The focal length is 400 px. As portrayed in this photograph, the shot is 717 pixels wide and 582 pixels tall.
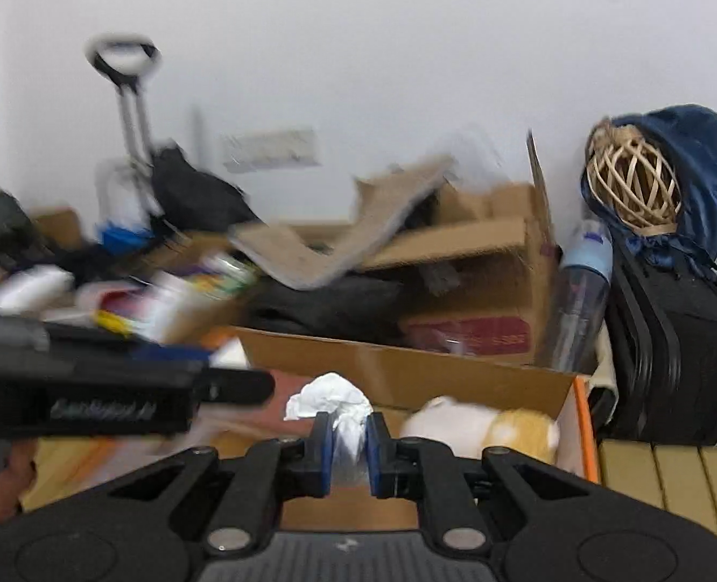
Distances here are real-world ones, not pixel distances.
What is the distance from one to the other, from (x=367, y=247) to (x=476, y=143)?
385 mm

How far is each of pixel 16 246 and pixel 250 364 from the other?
1.386 m

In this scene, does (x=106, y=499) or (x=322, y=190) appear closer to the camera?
(x=106, y=499)

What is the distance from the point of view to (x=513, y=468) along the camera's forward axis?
3.00 inches

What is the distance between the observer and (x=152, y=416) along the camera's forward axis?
0.108 meters

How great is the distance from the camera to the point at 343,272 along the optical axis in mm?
450

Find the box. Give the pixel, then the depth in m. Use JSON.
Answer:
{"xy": [402, 370], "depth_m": 0.339}

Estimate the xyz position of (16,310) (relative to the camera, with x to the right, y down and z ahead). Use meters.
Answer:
(-0.459, 0.012, 0.394)

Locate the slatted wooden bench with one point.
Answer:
[682, 477]

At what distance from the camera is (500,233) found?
0.414 meters

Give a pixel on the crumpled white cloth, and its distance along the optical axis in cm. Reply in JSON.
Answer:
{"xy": [335, 405], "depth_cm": 14.6}

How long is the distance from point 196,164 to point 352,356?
859 mm

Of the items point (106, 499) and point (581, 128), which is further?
point (581, 128)

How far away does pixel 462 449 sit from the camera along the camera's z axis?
0.865ft

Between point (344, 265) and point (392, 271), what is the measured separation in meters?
0.062

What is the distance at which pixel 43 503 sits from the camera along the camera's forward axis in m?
0.255

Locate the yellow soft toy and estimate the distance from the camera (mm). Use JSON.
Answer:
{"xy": [520, 426], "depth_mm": 255}

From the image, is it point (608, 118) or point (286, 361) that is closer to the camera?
point (286, 361)

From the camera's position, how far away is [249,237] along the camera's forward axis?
57.7 cm

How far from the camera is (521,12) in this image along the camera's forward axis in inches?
23.93

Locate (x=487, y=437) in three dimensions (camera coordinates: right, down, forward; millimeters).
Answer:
(93, 102, 261)
